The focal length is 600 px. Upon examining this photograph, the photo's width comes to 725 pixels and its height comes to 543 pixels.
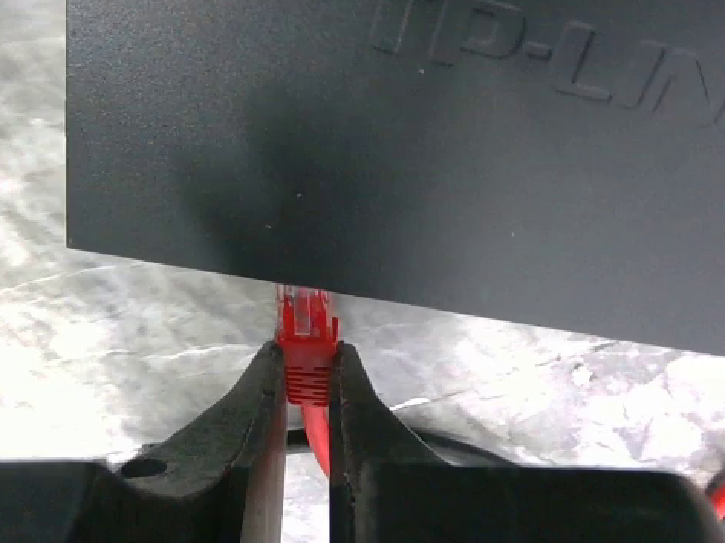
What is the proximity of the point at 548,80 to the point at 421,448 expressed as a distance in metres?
0.06

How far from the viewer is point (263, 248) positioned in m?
0.11

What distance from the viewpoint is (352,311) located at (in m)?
0.15

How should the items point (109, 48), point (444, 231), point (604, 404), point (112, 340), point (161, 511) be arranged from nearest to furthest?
point (161, 511)
point (109, 48)
point (444, 231)
point (112, 340)
point (604, 404)

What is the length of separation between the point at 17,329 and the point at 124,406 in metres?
0.03

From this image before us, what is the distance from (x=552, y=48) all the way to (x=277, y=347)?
0.262 feet

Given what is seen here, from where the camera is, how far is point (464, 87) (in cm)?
10.0

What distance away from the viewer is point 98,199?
0.345 ft

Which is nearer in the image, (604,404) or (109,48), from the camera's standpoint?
(109,48)

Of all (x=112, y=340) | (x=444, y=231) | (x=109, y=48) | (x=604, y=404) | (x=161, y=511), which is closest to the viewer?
(x=161, y=511)

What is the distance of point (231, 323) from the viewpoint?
0.484ft

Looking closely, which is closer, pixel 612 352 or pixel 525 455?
pixel 612 352

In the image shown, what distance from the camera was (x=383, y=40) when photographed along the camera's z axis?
0.309ft

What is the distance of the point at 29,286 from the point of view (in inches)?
5.42

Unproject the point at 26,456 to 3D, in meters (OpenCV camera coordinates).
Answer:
(-0.097, 0.054, 0.168)

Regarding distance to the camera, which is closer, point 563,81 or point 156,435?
point 563,81

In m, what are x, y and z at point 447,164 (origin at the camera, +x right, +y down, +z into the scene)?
(0.015, -0.019, 0.107)

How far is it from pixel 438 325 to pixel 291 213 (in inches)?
2.34

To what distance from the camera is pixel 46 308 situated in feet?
0.46

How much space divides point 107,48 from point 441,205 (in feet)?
0.20

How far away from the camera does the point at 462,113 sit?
0.335 ft

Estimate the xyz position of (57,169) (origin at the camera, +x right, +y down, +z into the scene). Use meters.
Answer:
(-0.064, -0.022, 0.123)

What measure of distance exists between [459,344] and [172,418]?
8.1 cm
